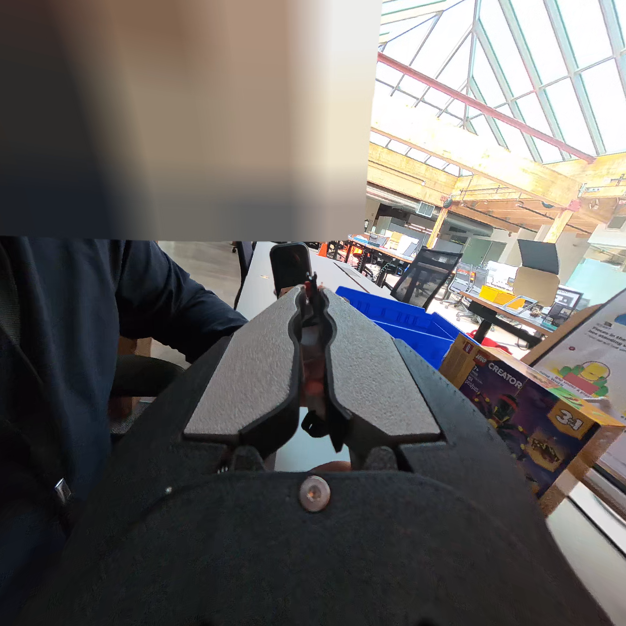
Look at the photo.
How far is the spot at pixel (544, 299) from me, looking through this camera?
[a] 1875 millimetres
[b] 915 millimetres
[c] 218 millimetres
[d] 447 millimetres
a
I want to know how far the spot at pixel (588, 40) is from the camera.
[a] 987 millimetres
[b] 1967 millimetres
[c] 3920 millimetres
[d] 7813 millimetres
c
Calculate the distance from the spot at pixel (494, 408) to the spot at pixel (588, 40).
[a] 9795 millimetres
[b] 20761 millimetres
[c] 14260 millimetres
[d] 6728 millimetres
d
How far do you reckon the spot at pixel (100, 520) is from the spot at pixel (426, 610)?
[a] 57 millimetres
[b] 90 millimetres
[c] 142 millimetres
a
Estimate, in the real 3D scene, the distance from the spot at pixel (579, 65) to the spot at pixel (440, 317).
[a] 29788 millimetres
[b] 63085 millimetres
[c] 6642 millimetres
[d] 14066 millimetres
c
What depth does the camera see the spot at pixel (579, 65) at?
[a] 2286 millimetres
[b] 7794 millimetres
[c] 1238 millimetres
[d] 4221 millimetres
d
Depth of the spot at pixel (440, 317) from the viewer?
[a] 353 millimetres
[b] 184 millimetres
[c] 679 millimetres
c
